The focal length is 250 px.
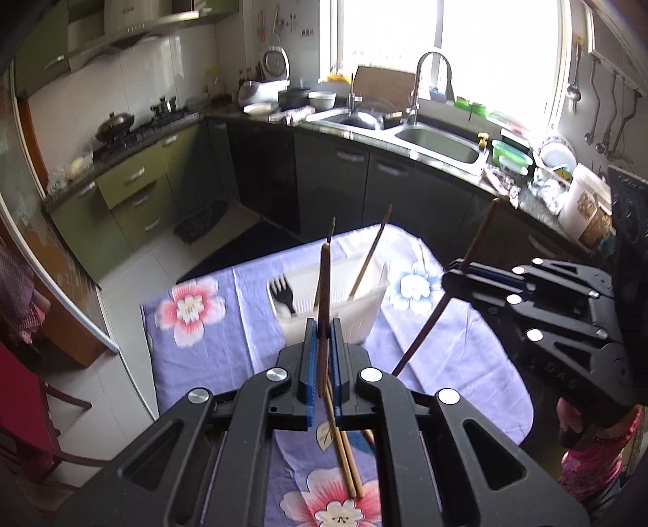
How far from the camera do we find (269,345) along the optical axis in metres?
0.413

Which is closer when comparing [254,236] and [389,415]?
[389,415]

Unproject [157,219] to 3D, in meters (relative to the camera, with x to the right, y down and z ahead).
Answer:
(-1.233, -0.342, 1.553)

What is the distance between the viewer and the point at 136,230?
4.715 feet

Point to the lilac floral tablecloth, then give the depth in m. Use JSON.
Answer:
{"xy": [211, 324], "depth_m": 0.436}

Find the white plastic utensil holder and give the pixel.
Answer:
(344, 324)

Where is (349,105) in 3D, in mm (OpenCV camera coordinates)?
(161, -922, 1220)

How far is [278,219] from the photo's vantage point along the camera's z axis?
5.410 ft

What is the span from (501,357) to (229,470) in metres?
0.519

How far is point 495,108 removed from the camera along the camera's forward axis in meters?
0.890

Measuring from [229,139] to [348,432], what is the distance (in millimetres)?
1655

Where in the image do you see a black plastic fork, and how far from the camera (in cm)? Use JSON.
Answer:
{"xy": [282, 293], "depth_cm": 32.1}

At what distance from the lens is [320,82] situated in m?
1.279

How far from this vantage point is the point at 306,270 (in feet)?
1.046

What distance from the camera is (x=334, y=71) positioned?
1321 millimetres

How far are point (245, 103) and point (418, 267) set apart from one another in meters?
1.441

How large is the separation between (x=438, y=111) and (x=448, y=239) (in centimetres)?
75.3

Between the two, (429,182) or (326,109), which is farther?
(326,109)

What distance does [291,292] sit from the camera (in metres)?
0.329

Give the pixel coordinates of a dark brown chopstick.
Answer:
(324,284)

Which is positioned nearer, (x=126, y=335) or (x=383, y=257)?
(x=383, y=257)
